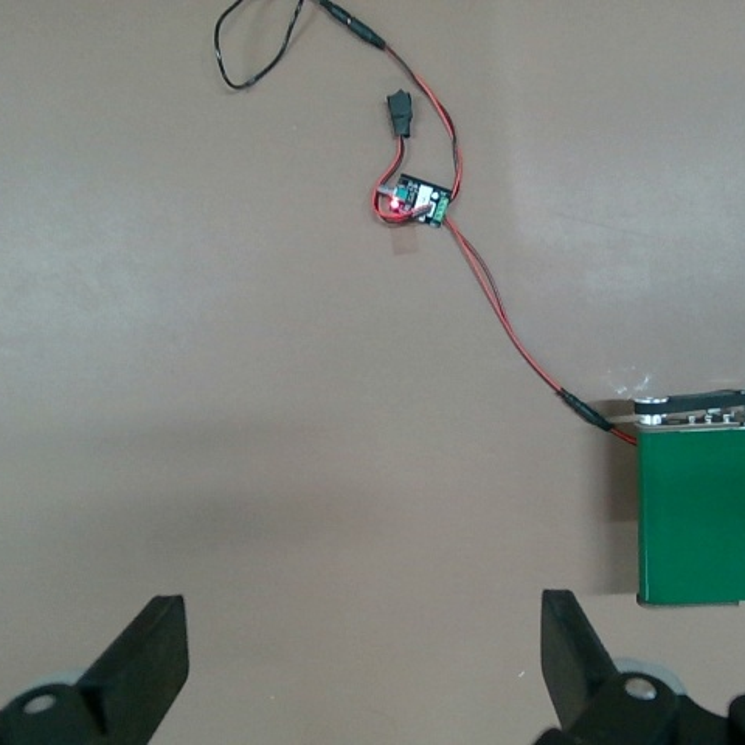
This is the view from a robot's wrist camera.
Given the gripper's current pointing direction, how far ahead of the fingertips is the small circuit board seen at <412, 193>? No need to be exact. 39 centimetres
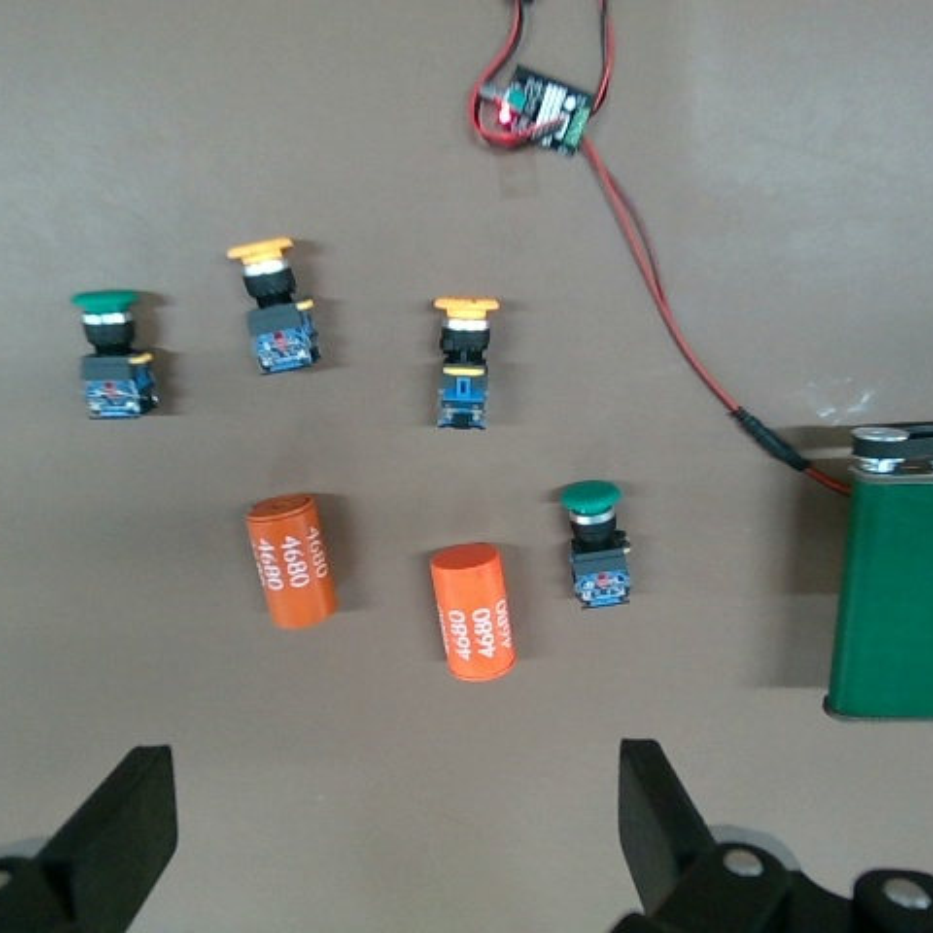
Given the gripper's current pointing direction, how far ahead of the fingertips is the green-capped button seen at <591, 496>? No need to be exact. 31 centimetres
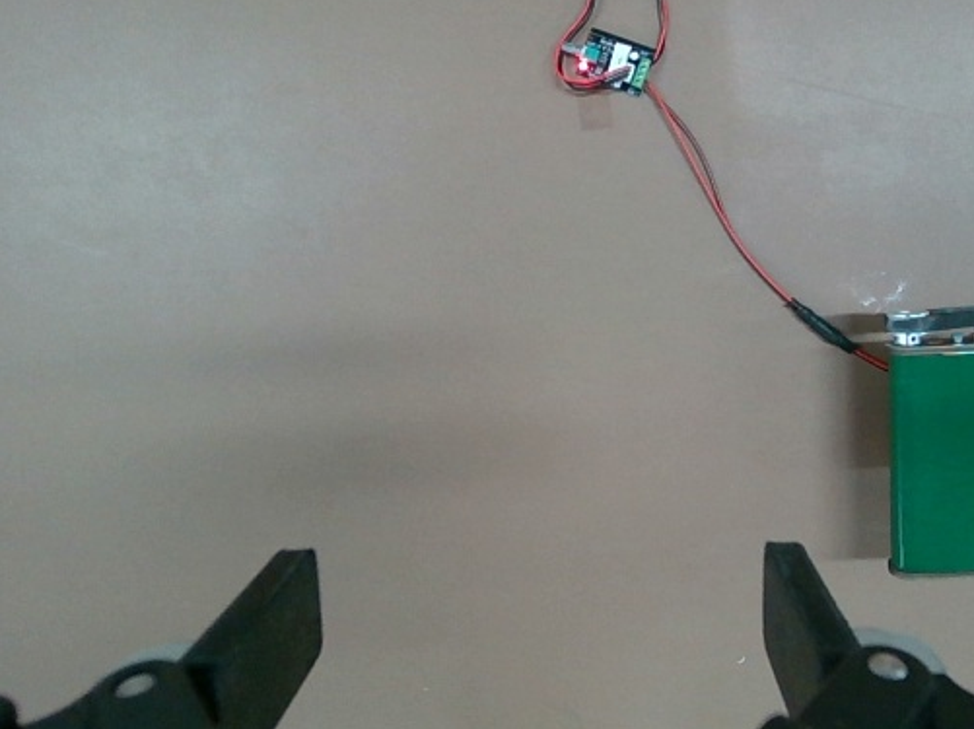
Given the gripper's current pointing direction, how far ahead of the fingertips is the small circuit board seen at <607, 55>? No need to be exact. 39 centimetres
